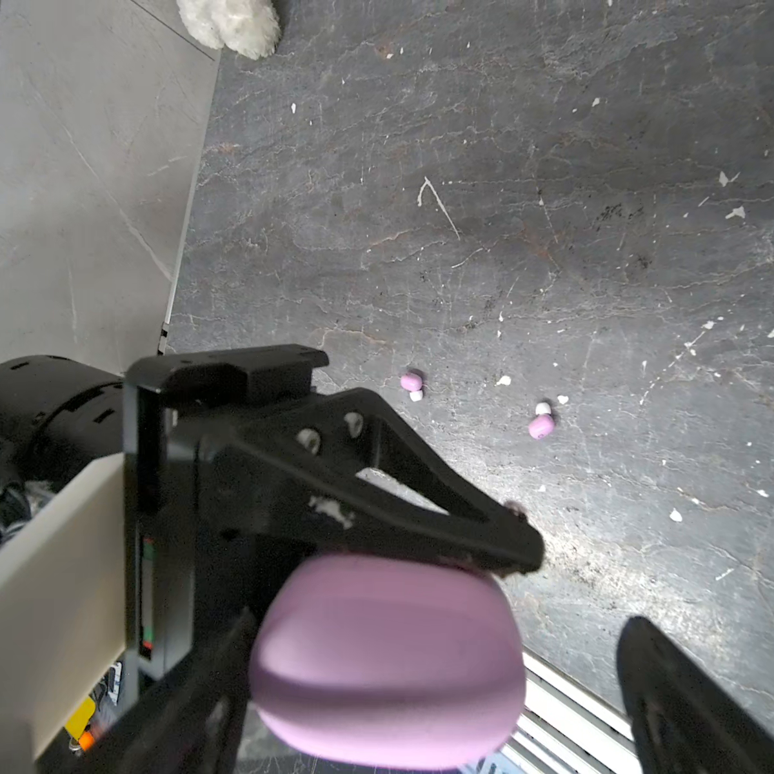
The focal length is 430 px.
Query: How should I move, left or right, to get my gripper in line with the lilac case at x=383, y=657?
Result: Horizontally, the lilac case at x=383, y=657 is offset from the gripper to the left.
